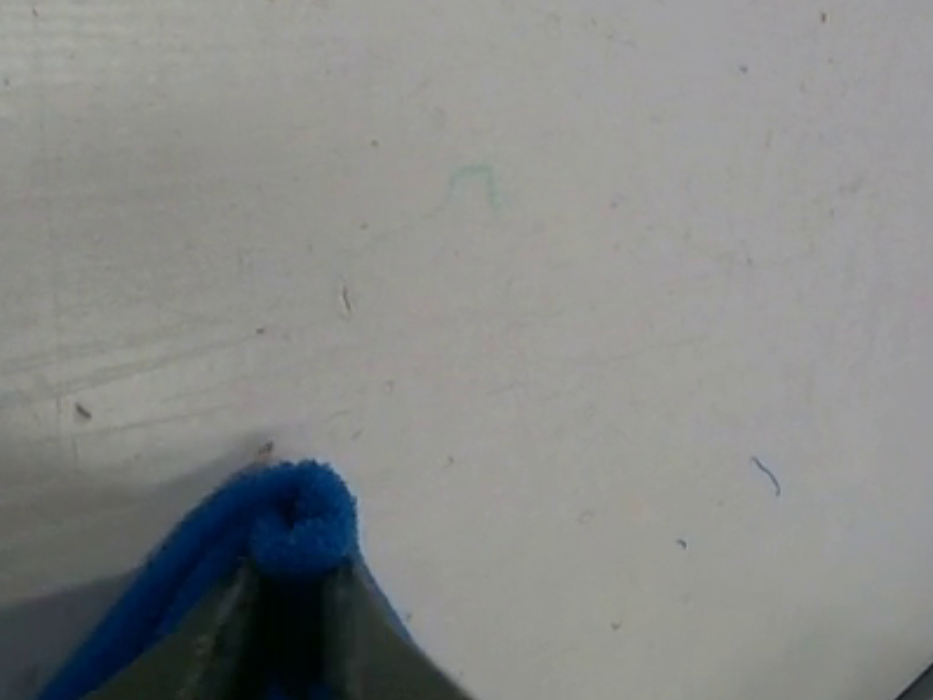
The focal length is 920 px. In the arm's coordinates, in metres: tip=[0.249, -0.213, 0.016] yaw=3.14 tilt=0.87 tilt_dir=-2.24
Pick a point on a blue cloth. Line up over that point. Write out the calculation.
Blue cloth: at (287, 515)
Going straight down, the gripper lands at: (258, 547)
Offset right in the image ≈ 0.003 m
Offset up in the image ≈ 0.007 m
Image right, in the arm's axes = (cos(yaw), sin(yaw)) = (cos(3.14), sin(3.14)) = (-1.000, 0.002)
Image up, in the arm's axes = (-sin(yaw), cos(yaw)) = (-0.002, -1.000)
Move = offset right * image right + offset up * image up = 0.003 * (-1.000, 0.002) + 0.007 * (-0.002, -1.000) = (-0.003, -0.007) m
Goal = tip + move = (0.249, -0.213) + (-0.003, -0.007) = (0.246, -0.220) m
Distance to move = sqrt((-0.003)^2 + (-0.007)^2) = 0.008 m
Lined up to begin with (within 0.02 m)? 0.008 < 0.02, so yes
